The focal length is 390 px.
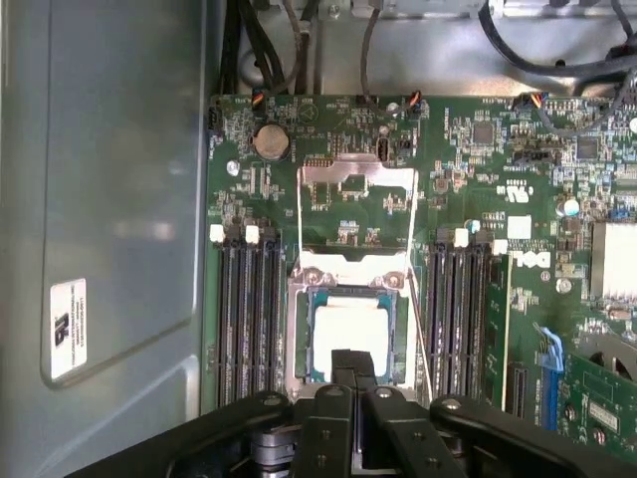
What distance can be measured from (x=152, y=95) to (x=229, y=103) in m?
0.070

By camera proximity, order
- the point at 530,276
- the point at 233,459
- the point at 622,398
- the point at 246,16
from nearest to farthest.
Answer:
the point at 233,459 → the point at 622,398 → the point at 530,276 → the point at 246,16

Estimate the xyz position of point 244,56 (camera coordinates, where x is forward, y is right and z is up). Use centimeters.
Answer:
(25.1, -4.8, 12.0)

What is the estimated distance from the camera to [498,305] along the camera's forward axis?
0.205 m

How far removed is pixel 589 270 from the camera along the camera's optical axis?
223 mm

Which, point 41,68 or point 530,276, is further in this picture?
point 530,276

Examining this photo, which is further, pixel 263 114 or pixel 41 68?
pixel 263 114

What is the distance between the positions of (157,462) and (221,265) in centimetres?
16.0

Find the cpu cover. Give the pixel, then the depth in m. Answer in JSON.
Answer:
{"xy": [384, 176], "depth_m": 0.227}

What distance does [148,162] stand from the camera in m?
0.174

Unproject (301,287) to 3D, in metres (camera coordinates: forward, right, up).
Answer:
(0.233, -0.011, -0.026)

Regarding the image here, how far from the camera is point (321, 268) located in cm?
22.8

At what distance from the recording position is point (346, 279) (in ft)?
0.743

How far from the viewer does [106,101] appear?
0.456 ft

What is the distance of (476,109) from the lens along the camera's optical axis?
0.225 m

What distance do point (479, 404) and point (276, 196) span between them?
16.3cm

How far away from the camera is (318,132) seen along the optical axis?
0.764 ft

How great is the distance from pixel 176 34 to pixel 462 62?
16.6 cm
